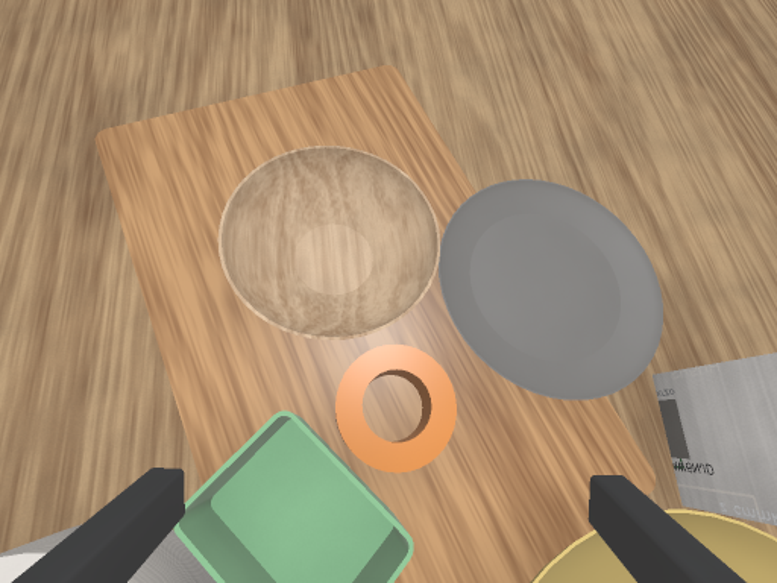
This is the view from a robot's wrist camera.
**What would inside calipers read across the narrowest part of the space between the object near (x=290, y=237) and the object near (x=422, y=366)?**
1 centimetre

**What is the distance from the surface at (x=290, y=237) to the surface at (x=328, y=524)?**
14 centimetres

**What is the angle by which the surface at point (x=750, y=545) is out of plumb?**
31 deg

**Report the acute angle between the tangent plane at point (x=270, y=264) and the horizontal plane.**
35 deg

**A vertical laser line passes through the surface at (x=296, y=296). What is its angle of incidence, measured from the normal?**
35 deg

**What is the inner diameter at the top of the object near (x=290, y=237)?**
10 centimetres

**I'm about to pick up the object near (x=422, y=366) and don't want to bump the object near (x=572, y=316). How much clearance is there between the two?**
2 centimetres

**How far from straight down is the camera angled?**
22 deg

